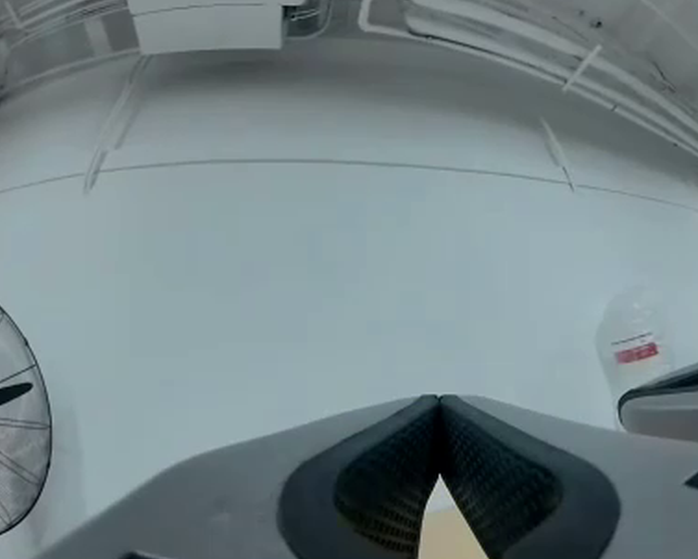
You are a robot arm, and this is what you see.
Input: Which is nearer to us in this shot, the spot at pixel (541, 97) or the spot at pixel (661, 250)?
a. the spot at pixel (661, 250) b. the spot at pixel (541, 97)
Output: a
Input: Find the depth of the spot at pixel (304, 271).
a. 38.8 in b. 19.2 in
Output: a
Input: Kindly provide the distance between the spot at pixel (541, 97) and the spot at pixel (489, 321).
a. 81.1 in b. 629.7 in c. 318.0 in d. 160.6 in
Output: a
